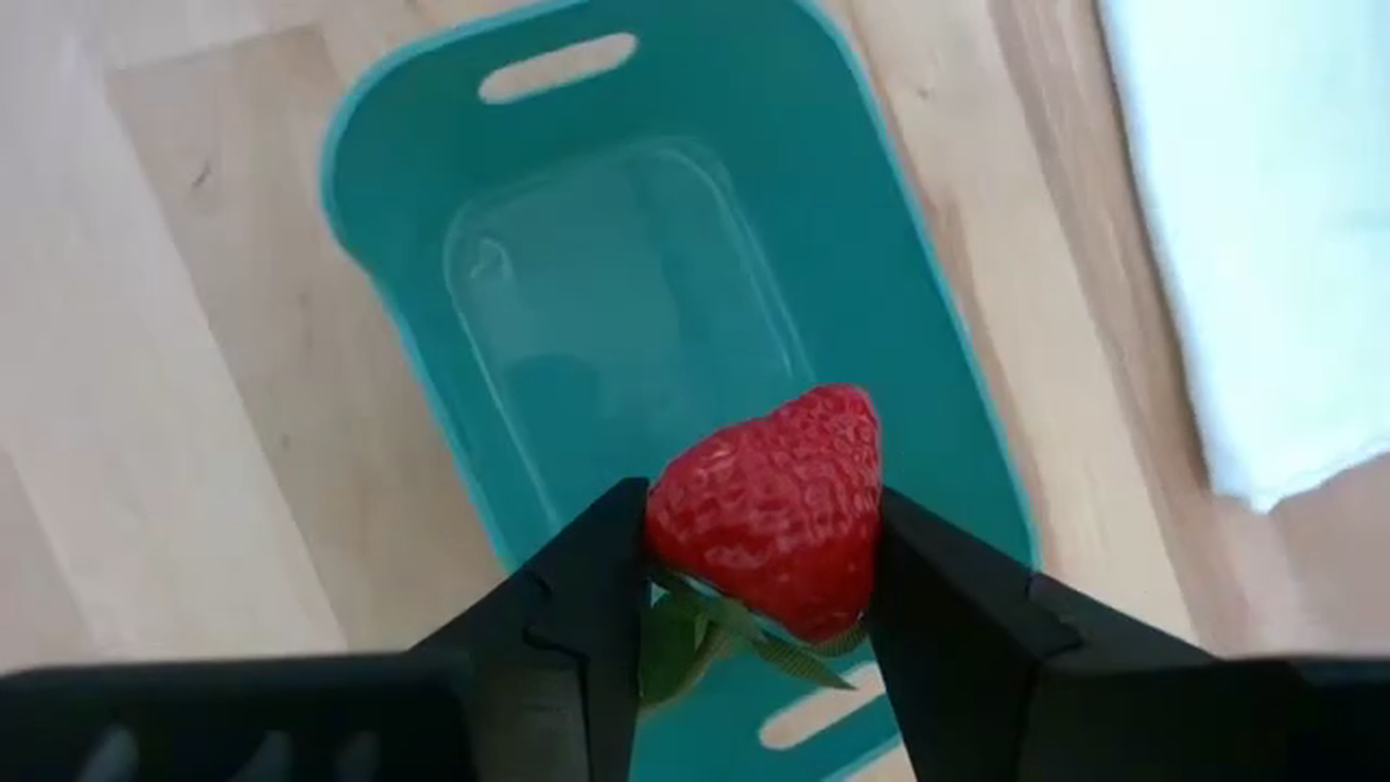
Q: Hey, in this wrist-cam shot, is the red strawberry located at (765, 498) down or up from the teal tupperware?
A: down
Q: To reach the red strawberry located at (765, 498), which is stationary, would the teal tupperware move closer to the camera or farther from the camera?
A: closer
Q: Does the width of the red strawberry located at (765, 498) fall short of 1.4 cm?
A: nope
